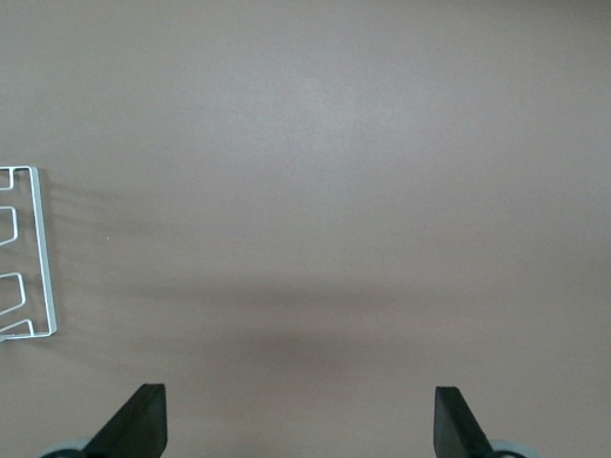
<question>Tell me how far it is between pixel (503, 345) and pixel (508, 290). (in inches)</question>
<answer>approx 3.1 inches</answer>
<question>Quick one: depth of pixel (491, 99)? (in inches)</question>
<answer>I'd estimate 23.0 inches.</answer>
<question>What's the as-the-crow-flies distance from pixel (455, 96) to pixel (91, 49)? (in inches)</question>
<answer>I'd say 18.8 inches.</answer>
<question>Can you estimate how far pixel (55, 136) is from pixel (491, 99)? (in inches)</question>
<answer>It comes to 22.6 inches.</answer>
